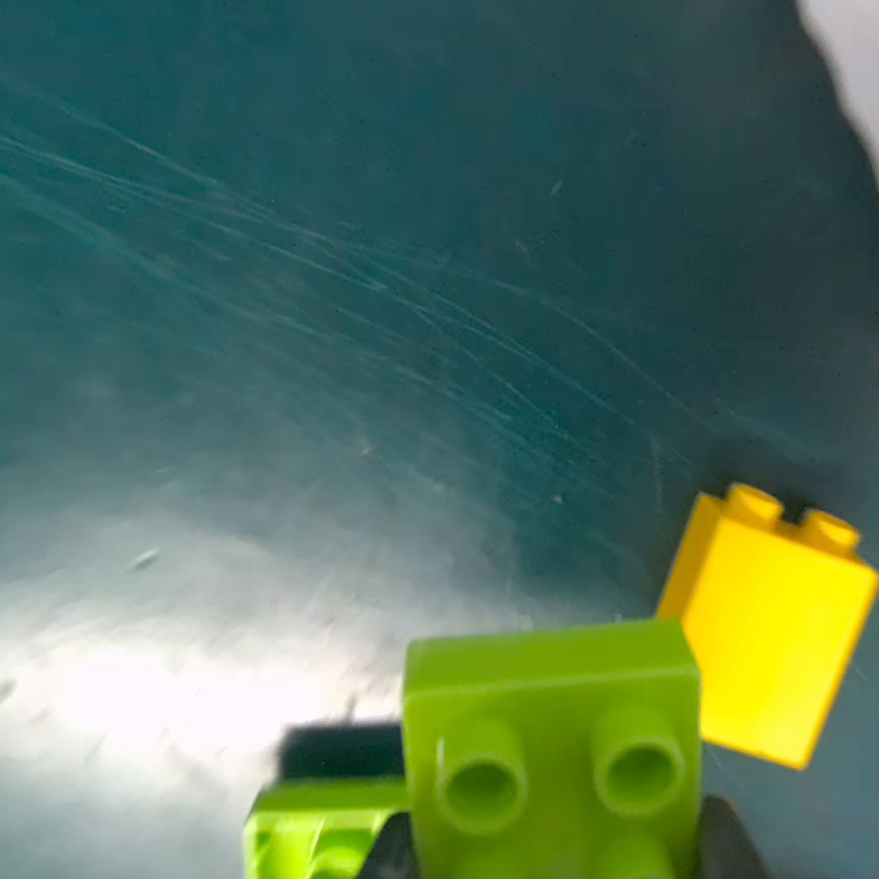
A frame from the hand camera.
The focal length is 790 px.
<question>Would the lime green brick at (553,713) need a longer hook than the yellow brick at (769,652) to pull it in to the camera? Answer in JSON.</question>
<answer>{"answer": "no"}</answer>
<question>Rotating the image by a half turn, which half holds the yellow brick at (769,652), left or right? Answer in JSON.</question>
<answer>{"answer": "left"}</answer>
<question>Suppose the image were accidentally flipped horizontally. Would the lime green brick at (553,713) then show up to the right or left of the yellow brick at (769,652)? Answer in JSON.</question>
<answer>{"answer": "right"}</answer>
